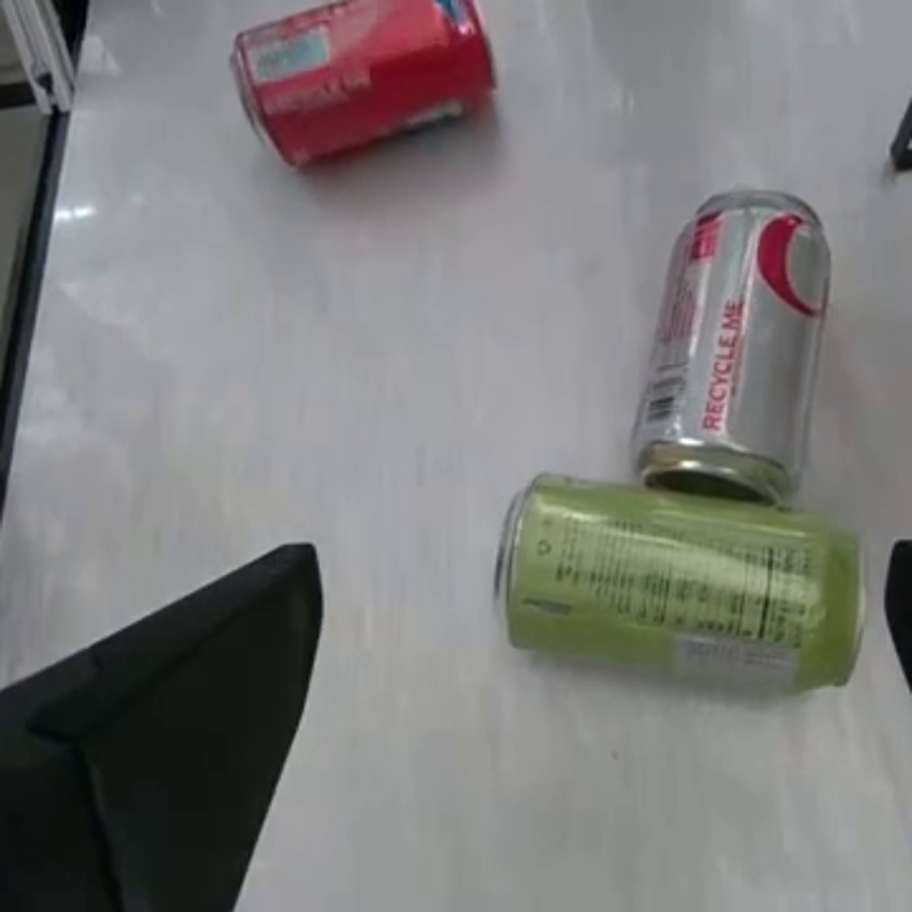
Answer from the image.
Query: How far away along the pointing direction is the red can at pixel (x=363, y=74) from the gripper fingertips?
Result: 0.326 m
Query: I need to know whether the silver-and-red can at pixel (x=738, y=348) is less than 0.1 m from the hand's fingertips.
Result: no
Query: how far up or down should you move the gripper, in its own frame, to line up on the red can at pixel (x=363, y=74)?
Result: up by 0.088 m
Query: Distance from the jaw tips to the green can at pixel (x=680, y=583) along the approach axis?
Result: 0.143 m
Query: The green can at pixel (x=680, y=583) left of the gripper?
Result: no
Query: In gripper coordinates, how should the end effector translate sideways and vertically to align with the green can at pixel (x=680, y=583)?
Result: right by 0.038 m / down by 0.079 m
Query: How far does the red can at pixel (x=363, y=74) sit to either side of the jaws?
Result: left by 0.089 m
